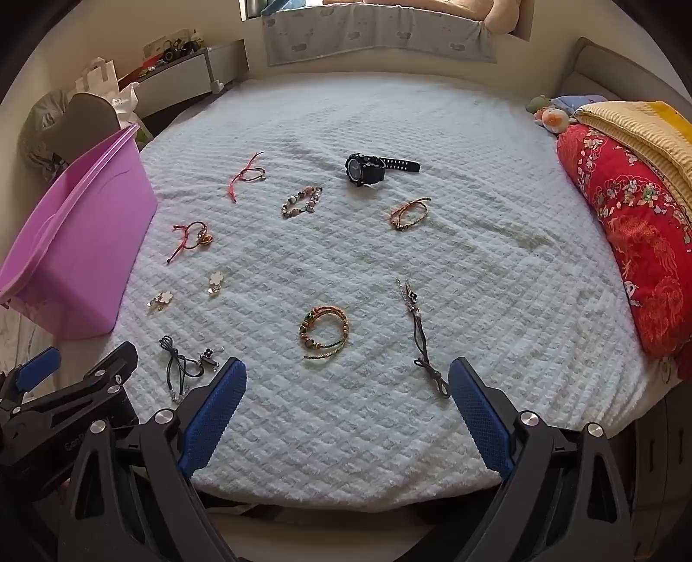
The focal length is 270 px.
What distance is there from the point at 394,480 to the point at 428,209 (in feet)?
1.177

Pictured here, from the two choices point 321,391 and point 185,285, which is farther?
point 185,285

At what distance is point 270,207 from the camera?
1.281ft

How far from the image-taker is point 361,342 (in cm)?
27.4

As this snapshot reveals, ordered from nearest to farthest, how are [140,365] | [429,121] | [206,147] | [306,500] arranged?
[306,500], [140,365], [206,147], [429,121]

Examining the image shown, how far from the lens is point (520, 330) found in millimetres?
275

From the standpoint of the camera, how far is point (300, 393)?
0.809ft

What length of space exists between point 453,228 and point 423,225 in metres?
0.046

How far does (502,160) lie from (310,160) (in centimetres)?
44.6

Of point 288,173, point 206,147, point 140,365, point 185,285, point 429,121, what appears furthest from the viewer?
point 429,121

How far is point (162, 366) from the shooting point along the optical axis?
255 mm

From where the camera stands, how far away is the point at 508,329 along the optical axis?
277 millimetres

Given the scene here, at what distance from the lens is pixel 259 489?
19.8cm

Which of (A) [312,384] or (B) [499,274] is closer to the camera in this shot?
(A) [312,384]

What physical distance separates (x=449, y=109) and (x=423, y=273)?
71.5cm

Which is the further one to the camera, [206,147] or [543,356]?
[206,147]

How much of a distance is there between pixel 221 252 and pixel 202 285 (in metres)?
0.059

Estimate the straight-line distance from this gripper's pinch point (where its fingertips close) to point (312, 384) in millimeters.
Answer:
138

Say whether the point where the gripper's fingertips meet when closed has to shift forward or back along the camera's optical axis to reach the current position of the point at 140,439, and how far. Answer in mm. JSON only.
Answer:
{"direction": "back", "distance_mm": 73}

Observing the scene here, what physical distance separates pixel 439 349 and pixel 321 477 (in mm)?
177

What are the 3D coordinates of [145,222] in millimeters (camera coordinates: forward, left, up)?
(374, 376, 135)

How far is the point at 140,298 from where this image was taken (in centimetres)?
30.5

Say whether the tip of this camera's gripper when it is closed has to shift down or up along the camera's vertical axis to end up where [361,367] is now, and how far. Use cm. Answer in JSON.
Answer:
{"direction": "down", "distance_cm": 3.6}

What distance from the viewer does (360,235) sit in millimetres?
354

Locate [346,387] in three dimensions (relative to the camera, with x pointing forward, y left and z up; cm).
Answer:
(25.0, 0.1, -9.1)

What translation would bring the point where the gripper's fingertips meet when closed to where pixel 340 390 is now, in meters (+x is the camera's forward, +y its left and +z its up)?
(0.119, 0.009, -0.057)

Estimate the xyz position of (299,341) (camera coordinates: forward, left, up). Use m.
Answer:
(0.277, 0.052, -0.049)
